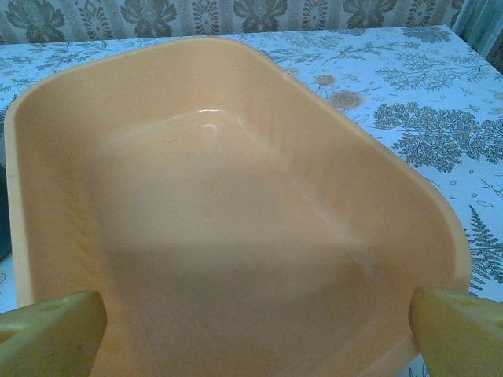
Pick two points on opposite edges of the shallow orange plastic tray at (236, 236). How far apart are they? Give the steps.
True size ≈ 18.5 cm
Edge pixels: (9, 207), (451, 207)
Size in the image = 451 − 9 = 442 px
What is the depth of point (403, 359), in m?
0.090
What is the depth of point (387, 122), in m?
0.266
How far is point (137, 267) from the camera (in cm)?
17.8
